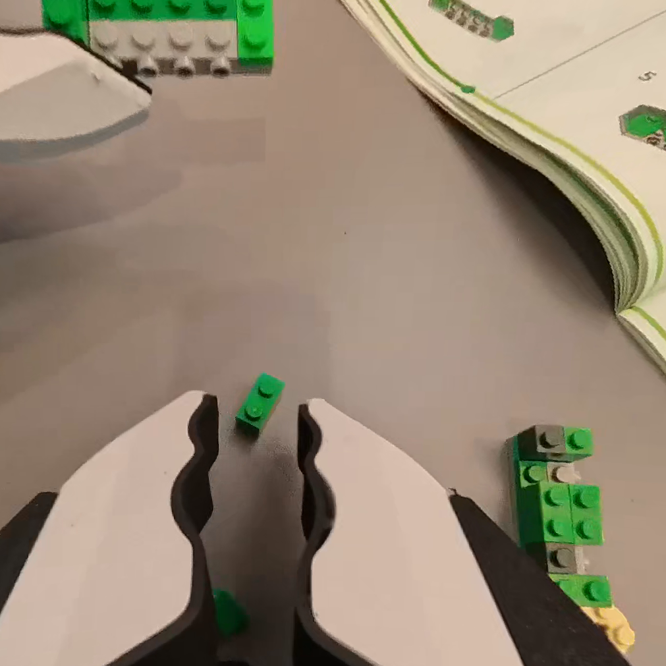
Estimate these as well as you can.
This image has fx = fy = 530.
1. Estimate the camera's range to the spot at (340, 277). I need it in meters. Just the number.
0.185
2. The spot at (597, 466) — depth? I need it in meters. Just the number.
0.170
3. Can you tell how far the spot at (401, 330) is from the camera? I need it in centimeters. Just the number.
18.0
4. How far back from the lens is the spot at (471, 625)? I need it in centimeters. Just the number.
6.8
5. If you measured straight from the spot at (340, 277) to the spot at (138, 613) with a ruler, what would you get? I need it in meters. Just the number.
0.136
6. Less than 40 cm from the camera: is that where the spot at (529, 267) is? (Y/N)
Y
